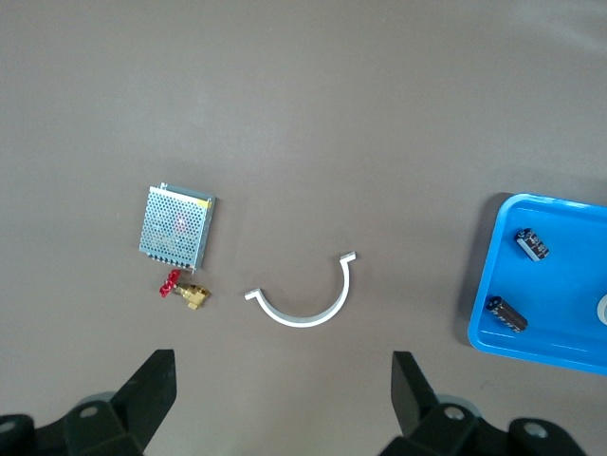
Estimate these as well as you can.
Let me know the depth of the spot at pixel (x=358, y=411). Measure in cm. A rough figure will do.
66 centimetres.
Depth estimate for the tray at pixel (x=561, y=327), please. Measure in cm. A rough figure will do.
61 centimetres.
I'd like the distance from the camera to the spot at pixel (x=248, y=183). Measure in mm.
616 millimetres.
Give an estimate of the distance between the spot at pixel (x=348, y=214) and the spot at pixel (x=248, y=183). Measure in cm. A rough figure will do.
18 centimetres.
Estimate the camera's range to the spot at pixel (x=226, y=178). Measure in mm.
617 millimetres.
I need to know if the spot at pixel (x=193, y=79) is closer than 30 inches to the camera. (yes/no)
Yes.
